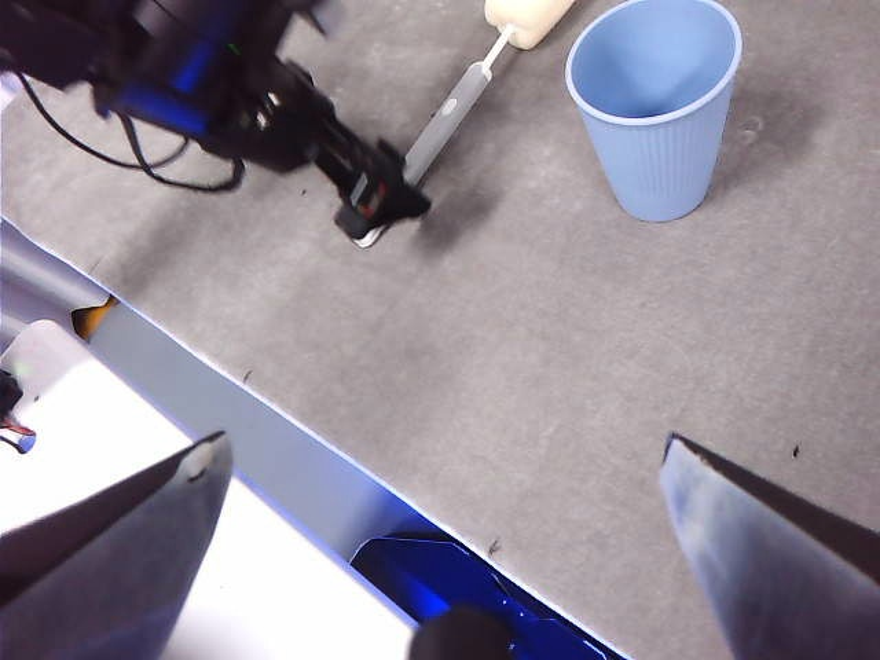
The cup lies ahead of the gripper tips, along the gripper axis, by 265 mm.
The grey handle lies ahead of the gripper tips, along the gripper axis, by 380 mm.
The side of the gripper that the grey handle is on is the right.
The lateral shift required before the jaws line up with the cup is 114 mm right.
